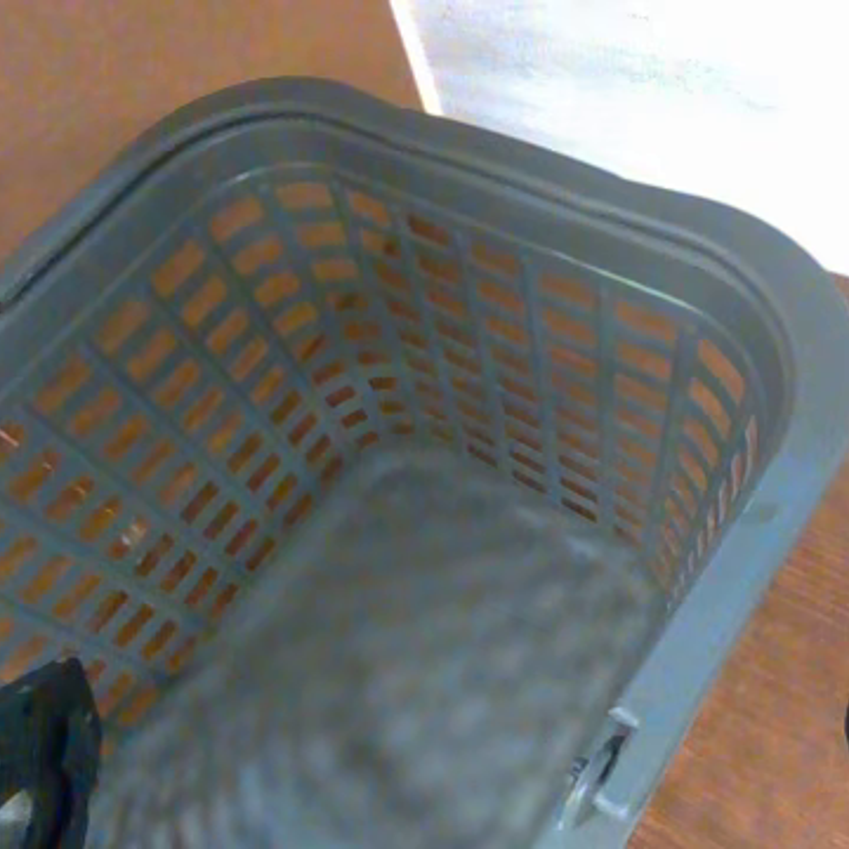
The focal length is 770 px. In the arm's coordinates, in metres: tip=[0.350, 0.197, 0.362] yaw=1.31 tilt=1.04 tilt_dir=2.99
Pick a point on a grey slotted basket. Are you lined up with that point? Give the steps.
Grey slotted basket: at (774, 270)
Spot straight below the gripper: (554, 795)
Gap right in the picture ≈ 0.075 m
Gap up in the picture ≈ 0.143 m
Picture right, in the arm's axes = (cos(yaw), sin(yaw)) = (cos(1.31), sin(1.31)) = (0.258, 0.966)
Picture up, in the arm's axes = (-sin(yaw), cos(yaw)) = (-0.966, 0.258)
Move = gap right × picture right + gap up × picture up = 0.075 × (0.258, 0.966) + 0.143 × (-0.966, 0.258) = (-0.119, 0.109) m
Goal = tip + move = (0.350, 0.197) + (-0.119, 0.109) = (0.231, 0.306) m
Length of the move = √((-0.119)² + 0.109²) = 0.161 m
Lined up (within 0.02 m)? 0.161 ≥ 0.02, so no
